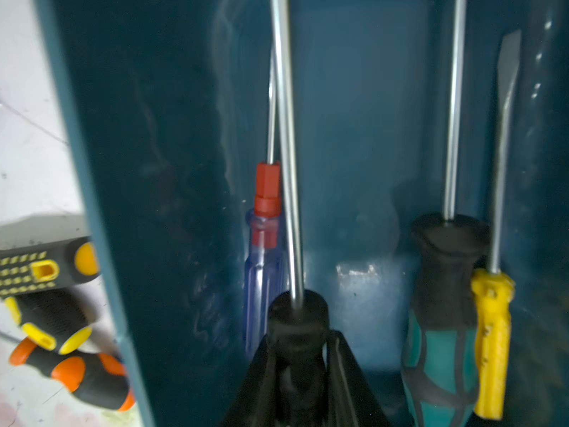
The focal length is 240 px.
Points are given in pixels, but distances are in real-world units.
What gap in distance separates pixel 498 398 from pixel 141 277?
0.166 metres

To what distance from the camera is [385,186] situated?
0.374ft

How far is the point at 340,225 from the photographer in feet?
0.406

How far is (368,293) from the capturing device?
0.426 ft

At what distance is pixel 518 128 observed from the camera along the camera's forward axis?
0.095 m

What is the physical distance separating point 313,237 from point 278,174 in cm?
4.0

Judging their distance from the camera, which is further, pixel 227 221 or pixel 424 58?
pixel 227 221

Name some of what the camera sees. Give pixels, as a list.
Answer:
- screwdriver (297, 310)
- teal storage box (168, 148)

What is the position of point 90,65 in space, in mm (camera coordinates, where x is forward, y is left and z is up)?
(63, 48, 35)

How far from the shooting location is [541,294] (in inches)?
3.83

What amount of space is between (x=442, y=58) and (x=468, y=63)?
11 mm

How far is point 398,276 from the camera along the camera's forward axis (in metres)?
0.124

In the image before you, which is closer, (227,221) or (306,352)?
(306,352)

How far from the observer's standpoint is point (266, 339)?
79 millimetres

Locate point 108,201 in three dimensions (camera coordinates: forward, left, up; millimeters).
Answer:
(73, 51, 3)

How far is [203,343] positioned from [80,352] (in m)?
0.122

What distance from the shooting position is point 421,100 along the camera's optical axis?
102 millimetres

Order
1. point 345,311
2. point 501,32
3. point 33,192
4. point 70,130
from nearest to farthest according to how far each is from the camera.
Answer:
point 70,130 → point 501,32 → point 345,311 → point 33,192
